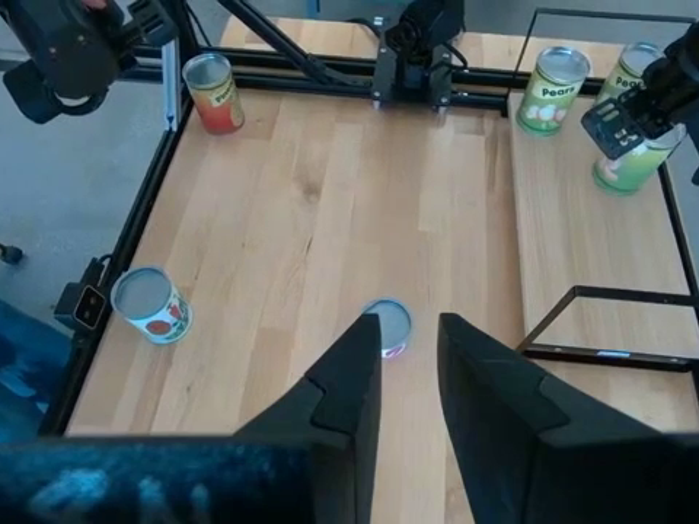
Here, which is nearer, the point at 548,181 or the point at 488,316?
the point at 488,316

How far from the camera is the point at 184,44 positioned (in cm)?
73.7

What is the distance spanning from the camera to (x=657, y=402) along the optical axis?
530 millimetres

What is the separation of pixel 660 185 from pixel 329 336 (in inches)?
19.33

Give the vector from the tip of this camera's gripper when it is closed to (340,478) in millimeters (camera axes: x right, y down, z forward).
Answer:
(-14, 6, -58)

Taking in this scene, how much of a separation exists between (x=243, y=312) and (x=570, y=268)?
16.11 inches

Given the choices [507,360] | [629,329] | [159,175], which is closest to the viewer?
[507,360]

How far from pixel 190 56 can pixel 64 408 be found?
546mm

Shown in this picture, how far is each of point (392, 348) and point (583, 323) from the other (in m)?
0.222

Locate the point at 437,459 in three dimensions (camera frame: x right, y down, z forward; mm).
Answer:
(96, 215, 510)

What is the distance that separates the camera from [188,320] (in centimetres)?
59.1

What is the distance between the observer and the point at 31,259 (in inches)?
59.80

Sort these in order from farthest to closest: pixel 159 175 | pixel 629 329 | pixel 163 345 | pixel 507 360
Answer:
1. pixel 159 175
2. pixel 163 345
3. pixel 629 329
4. pixel 507 360

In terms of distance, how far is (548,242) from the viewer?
588 mm

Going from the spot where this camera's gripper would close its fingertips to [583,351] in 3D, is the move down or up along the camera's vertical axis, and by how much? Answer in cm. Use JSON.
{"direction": "down", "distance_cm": 8.4}

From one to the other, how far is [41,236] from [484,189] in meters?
1.496

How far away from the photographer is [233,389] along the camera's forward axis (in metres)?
0.553

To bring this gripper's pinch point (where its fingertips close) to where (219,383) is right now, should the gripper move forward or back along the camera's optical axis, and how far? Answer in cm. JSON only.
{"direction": "forward", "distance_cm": 44.8}

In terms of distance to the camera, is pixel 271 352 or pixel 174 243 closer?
pixel 271 352

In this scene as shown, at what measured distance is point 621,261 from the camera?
0.572 m

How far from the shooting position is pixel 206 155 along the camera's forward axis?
0.732m

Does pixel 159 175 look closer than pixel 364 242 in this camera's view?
No

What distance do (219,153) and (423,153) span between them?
316 mm

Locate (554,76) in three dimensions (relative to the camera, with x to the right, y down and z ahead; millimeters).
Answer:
(264, -239, 594)

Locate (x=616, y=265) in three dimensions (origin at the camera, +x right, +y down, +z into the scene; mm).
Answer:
(330, 5, 569)

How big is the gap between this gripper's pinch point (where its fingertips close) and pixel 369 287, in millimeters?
505

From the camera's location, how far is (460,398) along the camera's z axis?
0.089m
